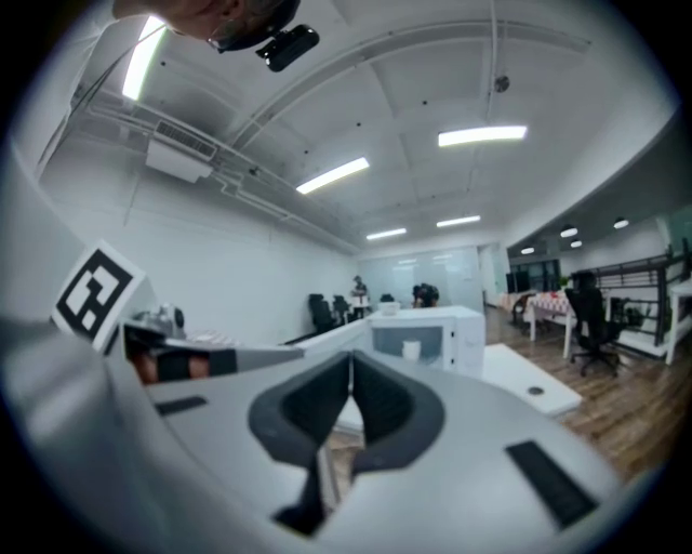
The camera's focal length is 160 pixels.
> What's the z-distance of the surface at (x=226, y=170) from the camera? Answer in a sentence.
Its depth is about 6.3 feet.
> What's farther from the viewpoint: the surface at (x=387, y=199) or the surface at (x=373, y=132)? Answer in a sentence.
My answer is the surface at (x=387, y=199).
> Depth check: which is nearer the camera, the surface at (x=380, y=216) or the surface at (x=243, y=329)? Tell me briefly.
The surface at (x=243, y=329).
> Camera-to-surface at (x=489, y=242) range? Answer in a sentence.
The camera is 13.7 feet from the surface at (x=489, y=242).
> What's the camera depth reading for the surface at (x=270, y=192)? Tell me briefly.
Roughly 10.4 feet from the viewpoint.
